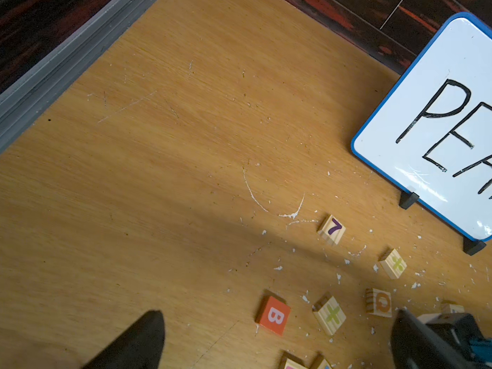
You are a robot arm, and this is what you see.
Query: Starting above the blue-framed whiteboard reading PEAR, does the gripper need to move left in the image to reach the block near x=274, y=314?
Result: Yes
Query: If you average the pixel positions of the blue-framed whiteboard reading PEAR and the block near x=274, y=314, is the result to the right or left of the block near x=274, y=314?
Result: Right
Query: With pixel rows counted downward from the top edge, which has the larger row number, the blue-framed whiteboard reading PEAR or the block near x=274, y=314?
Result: The block
